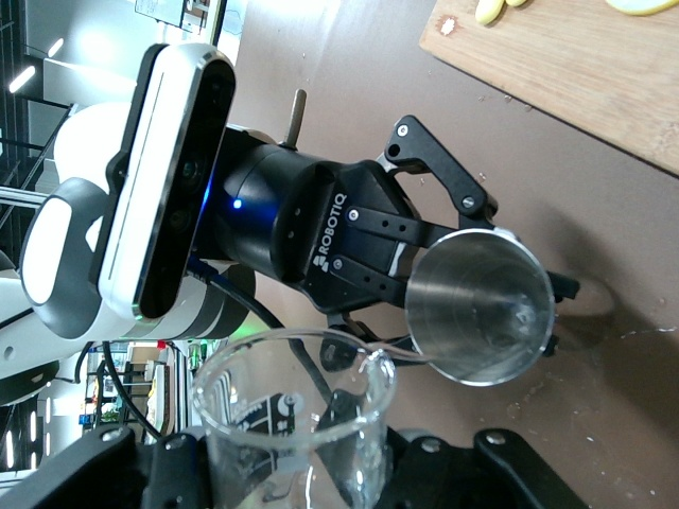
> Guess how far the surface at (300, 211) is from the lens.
20.5 centimetres.
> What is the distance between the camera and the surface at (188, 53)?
15.8 centimetres.
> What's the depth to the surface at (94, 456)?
9.5 centimetres.
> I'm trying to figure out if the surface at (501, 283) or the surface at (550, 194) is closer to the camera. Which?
The surface at (501, 283).
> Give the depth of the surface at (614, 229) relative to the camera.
21.5 centimetres.
